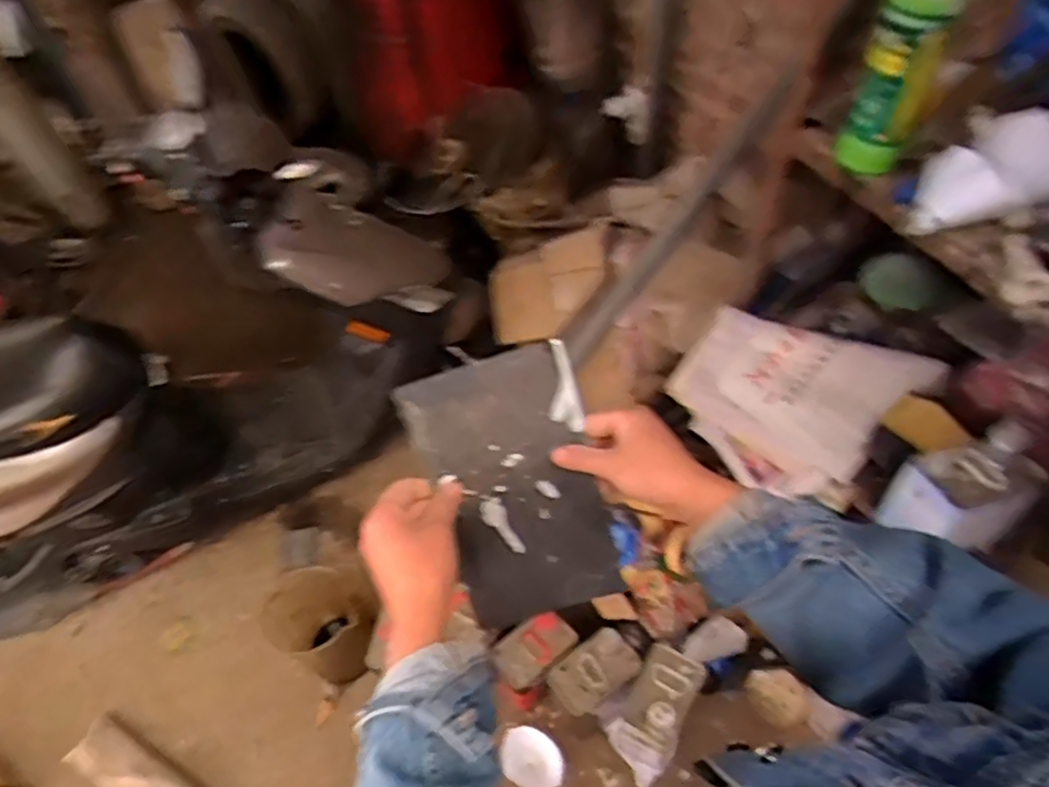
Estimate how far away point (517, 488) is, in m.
0.581
